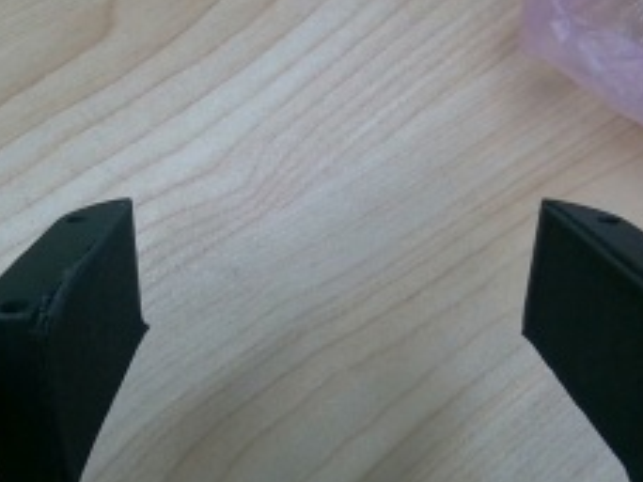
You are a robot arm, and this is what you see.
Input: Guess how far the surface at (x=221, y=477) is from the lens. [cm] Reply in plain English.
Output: 11.5 cm.
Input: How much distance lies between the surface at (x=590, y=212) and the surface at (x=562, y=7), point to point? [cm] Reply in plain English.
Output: Best guess: 9.7 cm.
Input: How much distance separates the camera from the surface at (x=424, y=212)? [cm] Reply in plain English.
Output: Its depth is about 14.3 cm.
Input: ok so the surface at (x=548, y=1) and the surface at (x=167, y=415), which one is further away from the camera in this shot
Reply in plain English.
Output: The more distant is the surface at (x=548, y=1).
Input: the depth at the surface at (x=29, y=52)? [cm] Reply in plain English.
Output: It's about 16.0 cm away.
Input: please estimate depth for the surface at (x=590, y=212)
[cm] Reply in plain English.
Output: 9.8 cm.
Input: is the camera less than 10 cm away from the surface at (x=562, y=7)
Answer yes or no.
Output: no
